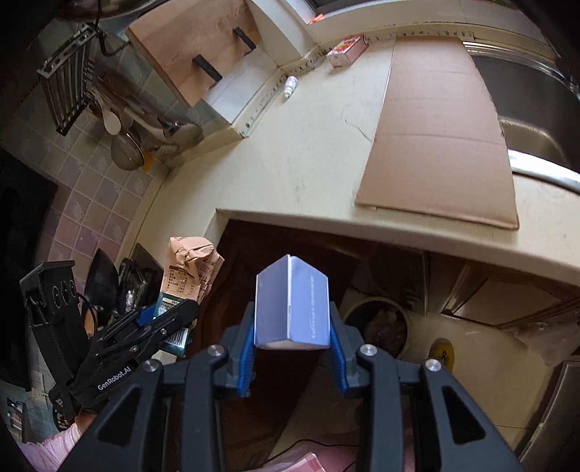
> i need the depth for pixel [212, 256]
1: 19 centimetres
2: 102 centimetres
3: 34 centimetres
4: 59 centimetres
1
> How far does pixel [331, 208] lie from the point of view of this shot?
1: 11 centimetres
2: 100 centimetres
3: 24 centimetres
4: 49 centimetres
3
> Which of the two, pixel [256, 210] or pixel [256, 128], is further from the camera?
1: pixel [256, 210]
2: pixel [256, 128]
2
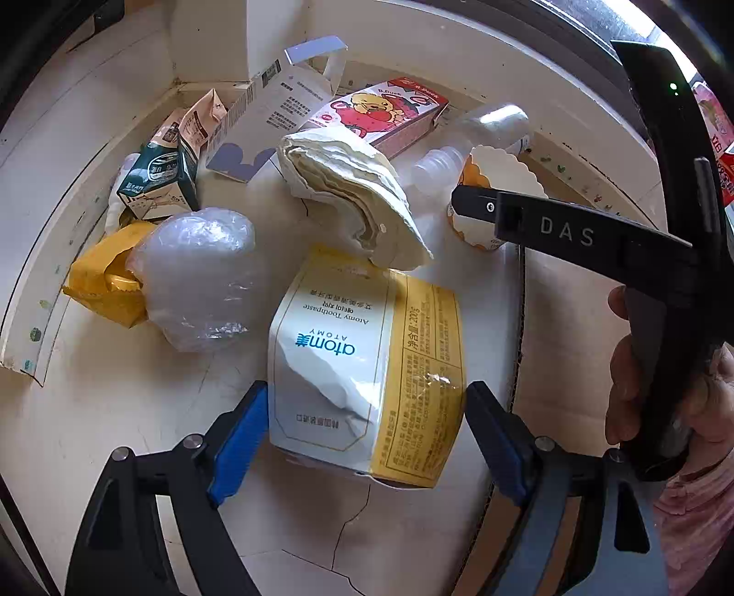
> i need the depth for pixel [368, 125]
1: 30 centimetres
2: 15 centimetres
2
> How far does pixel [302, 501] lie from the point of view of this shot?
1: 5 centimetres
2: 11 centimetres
2
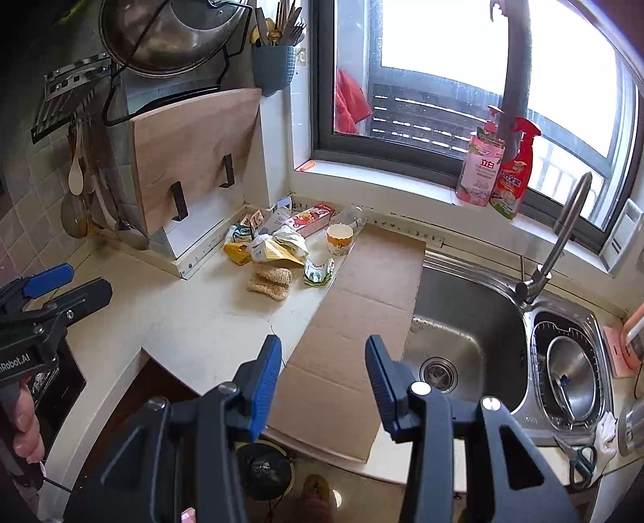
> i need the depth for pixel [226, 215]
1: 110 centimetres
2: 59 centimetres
2
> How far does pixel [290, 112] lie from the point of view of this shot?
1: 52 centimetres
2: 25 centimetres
1
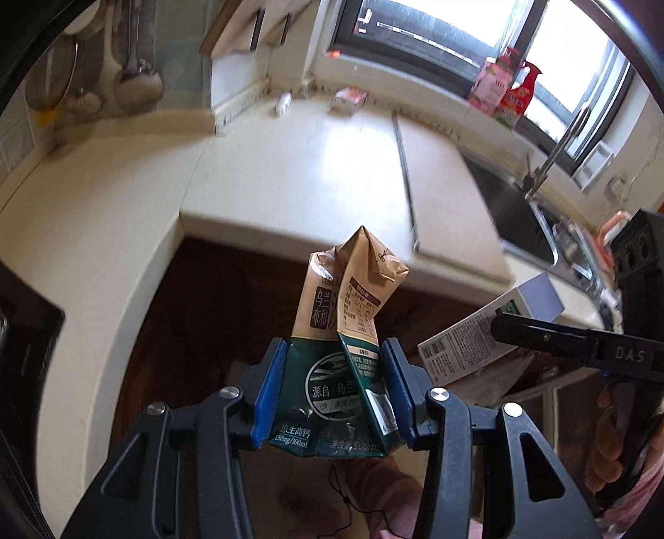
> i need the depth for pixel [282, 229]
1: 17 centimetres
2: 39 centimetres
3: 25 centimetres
3
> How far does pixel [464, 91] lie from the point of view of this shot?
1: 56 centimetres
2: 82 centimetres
1
